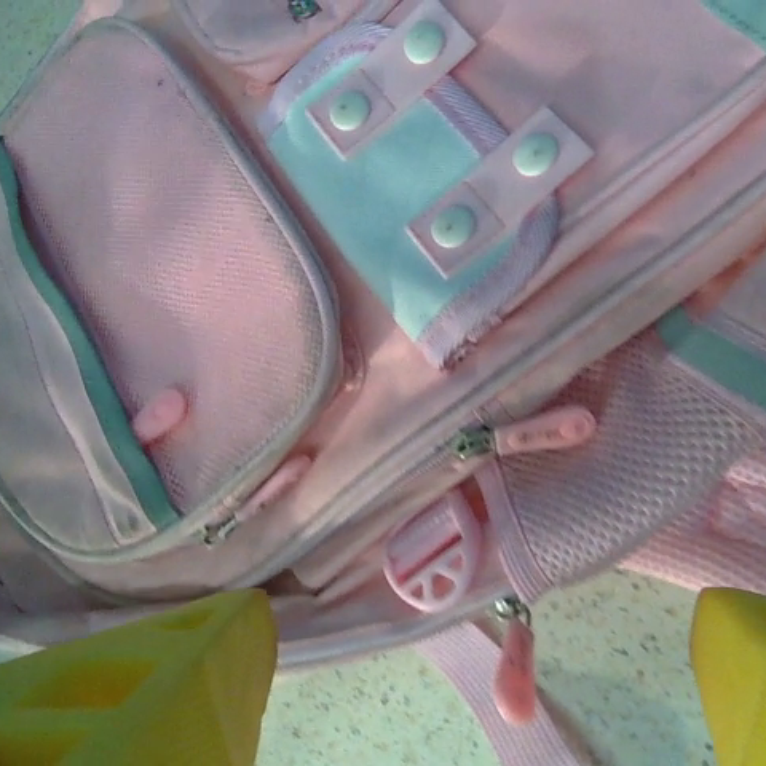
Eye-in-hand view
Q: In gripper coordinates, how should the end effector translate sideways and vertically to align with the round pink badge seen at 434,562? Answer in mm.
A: left by 13 mm and down by 58 mm
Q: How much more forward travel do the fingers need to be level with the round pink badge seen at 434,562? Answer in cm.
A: 7.8 cm
